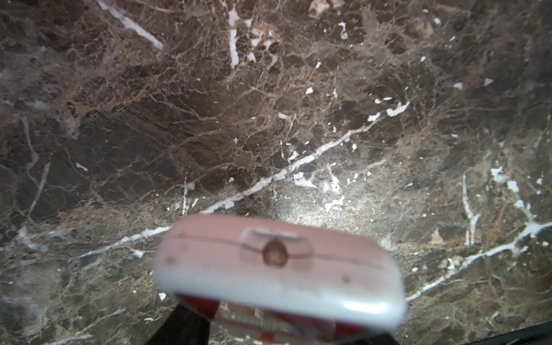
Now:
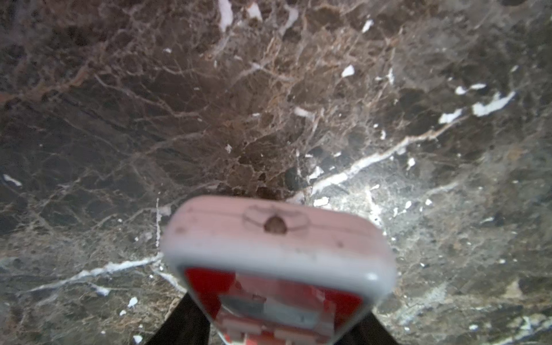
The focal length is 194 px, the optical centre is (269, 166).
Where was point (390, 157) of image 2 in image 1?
[340, 143]
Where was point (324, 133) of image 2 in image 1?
[297, 129]
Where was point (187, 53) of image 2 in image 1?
[210, 81]
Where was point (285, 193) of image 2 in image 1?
[274, 170]
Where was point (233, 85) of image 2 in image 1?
[239, 100]
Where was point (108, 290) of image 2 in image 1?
[142, 252]
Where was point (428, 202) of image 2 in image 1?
[368, 173]
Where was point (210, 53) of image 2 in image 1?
[224, 80]
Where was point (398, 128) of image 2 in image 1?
[343, 125]
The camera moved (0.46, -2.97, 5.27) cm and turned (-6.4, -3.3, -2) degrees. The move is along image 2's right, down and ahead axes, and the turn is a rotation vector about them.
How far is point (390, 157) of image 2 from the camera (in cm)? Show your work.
In image 1: (340, 143)
Lens distortion: small
With the camera's turn undone = (340, 143) rotated by (6.4, 3.3, 2) degrees = (356, 123)
Disparity in x = 356 − 390 = -34 px
Pixels from centre = 356 − 269 = 87 px
Depth = (focal length × move right − pixels from centre × move ahead) ÷ disparity = (194 × 0.46 − 87 × 5.27) ÷ (-34) = (89.24 − 458.49) ÷ (-34) = -369.25 ÷ (-34) = 10.9 cm
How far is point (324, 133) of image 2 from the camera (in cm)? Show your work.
In image 1: (297, 129)
Lens distortion: small
With the camera's turn undone = (297, 129) rotated by (6.4, 3.3, 2) degrees = (311, 107)
Disparity in y = 107 − 133 = -26 px
Pixels from centre = 107 − 166 = -59 px
Depth = (focal length × move down − pixels from centre × move ahead) ÷ disparity = (194 × (-2.97) − (-59) × 5.27) ÷ (-26) = (-576.18 − (-310.93)) ÷ (-26) = -265.25 ÷ (-26) = 10.2 cm
